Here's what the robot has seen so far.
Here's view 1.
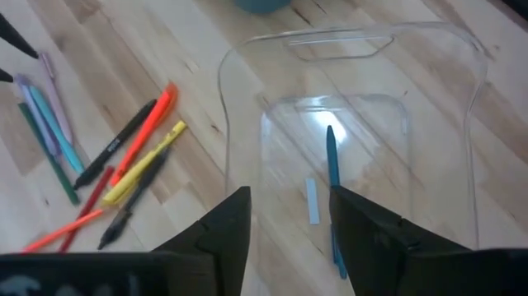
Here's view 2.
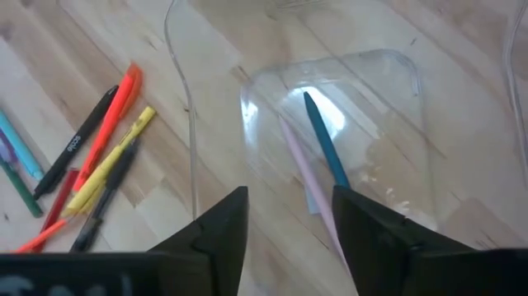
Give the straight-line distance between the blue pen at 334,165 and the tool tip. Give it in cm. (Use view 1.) Roughly 16.9 centimetres.
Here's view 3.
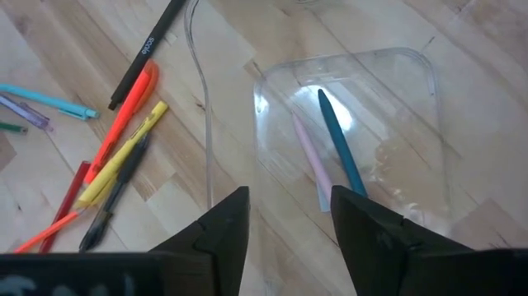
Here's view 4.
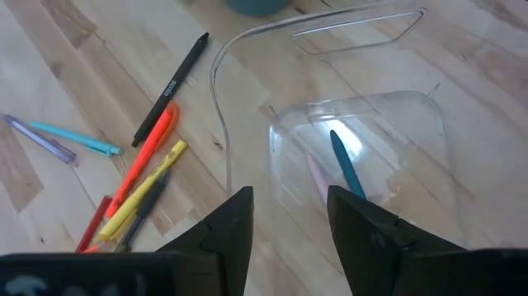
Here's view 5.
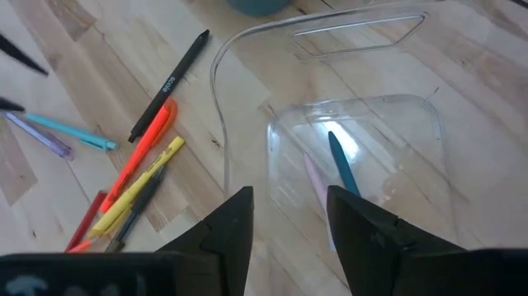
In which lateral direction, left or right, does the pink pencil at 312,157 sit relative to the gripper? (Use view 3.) Right.
